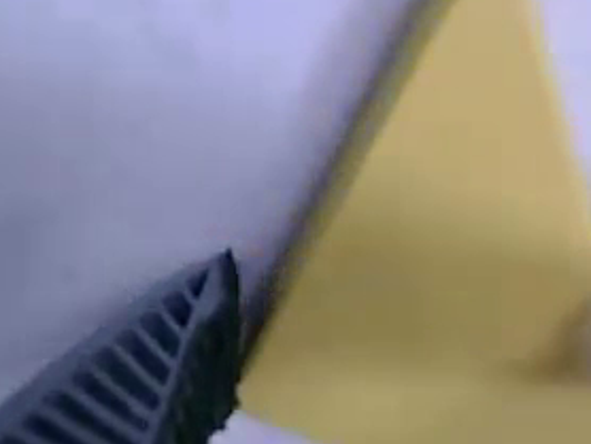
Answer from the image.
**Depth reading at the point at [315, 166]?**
11.3 centimeters

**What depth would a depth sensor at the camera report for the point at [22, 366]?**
12.6 centimeters

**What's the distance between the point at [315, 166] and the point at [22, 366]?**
4.7 centimeters

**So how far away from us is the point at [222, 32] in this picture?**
10.6 centimeters

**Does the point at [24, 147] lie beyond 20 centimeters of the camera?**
no

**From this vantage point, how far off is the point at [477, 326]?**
11.7 centimeters

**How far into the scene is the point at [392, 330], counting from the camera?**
11.7 centimeters

